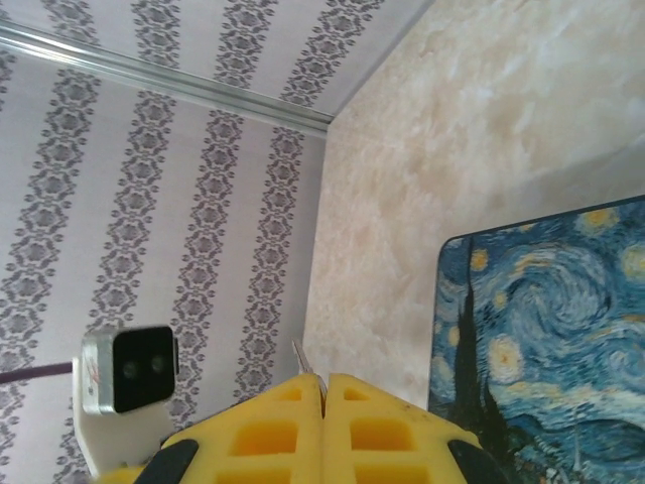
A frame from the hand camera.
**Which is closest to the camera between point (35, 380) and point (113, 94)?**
point (35, 380)

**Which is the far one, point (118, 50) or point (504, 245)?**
point (118, 50)

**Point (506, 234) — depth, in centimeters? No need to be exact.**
20

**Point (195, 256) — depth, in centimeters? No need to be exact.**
75

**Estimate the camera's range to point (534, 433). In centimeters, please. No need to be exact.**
17

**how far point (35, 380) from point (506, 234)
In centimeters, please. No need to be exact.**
74

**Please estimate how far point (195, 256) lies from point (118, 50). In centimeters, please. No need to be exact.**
40

